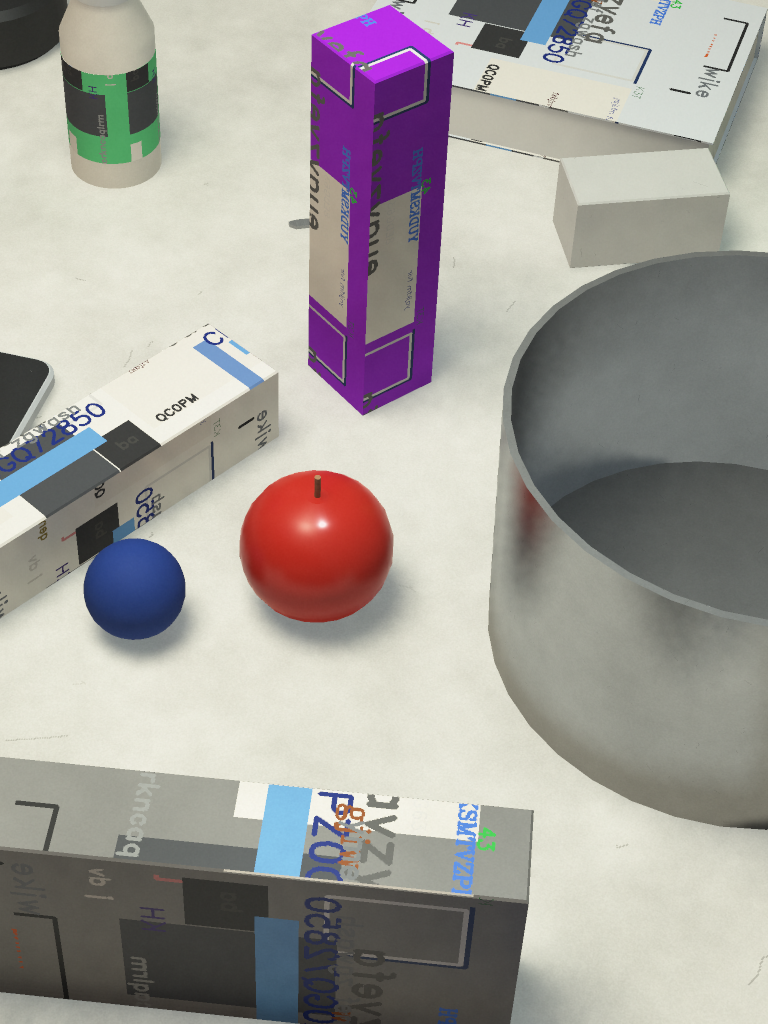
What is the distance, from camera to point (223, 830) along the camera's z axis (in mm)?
622

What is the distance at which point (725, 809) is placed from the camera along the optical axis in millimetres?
728

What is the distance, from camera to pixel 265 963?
0.647 m

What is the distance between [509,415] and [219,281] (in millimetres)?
270

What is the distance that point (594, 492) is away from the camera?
2.790 ft

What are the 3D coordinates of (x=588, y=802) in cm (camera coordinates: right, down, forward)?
(7.6, 10.8, 74.1)

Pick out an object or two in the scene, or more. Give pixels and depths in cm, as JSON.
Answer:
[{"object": "ball", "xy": [134, 589], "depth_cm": 76.1}]

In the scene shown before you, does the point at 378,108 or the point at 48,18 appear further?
the point at 48,18

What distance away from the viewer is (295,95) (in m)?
1.058

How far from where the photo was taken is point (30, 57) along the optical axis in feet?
3.492

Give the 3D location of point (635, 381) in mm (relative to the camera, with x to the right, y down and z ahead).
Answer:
(104, -54, 825)

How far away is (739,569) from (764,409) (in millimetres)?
71

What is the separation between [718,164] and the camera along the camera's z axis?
102.7 centimetres

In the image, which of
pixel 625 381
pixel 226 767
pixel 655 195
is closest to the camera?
pixel 226 767

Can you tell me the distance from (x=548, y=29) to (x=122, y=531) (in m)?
0.400

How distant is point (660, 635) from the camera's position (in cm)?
67.3

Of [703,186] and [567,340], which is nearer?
[567,340]

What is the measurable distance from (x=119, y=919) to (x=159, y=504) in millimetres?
237
